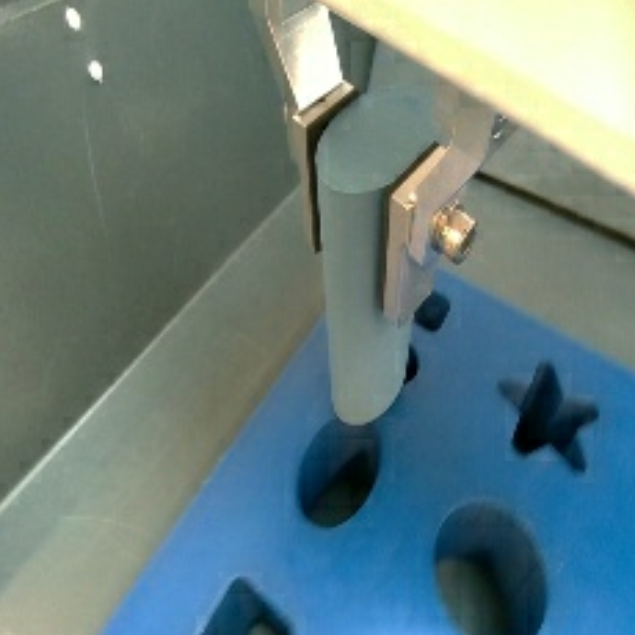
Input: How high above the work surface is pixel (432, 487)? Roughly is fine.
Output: 5 cm
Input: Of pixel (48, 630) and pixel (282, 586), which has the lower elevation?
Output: pixel (48, 630)
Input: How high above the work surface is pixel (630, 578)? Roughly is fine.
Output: 5 cm
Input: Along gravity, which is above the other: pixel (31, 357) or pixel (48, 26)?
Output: pixel (48, 26)
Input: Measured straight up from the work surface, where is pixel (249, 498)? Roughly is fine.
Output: 5 cm
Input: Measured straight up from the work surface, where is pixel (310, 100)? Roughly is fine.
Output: 15 cm
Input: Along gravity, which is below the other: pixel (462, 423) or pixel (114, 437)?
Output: pixel (114, 437)
